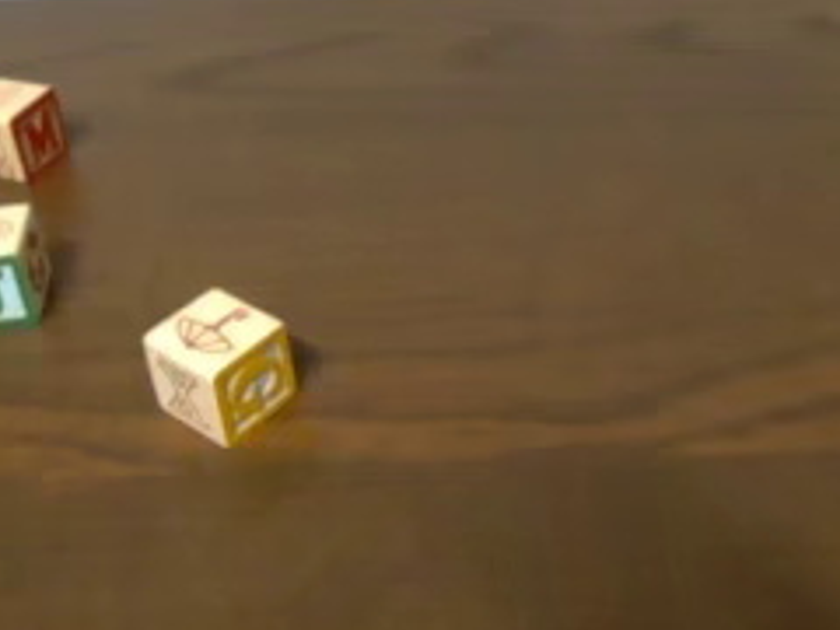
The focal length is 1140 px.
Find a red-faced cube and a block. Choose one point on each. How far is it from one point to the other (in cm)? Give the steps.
Red-faced cube: pixel (12, 134), depth ≈ 44.4 cm
Block: pixel (222, 358), depth ≈ 32.5 cm
Gap in the image plane ≈ 13.2 cm
Depth gap = 44.4 - 32.5 = 11.9 cm
Distance = √(gap in the image plane² + depth gap²) = √(13.2² + 11.9²) = 17.8 cm
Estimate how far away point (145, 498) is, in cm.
32.1
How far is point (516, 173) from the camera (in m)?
0.45
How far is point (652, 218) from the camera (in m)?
0.42
